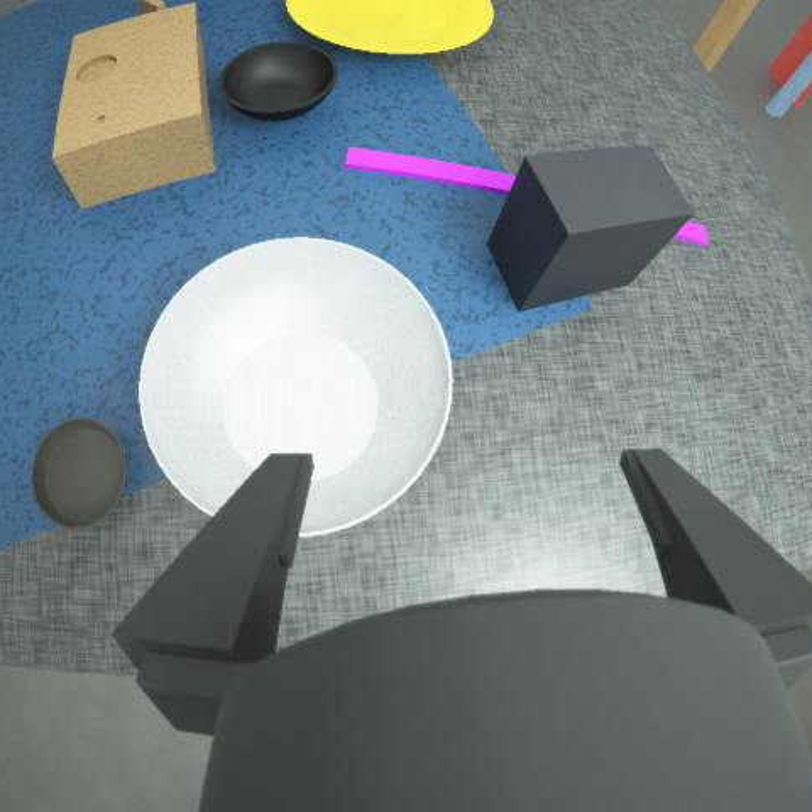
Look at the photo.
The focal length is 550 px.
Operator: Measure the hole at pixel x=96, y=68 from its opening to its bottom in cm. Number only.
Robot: 0.5
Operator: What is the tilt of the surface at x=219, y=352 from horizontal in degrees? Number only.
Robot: 39
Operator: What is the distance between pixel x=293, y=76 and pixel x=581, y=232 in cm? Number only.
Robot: 24.5
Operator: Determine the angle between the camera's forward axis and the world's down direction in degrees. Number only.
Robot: 18
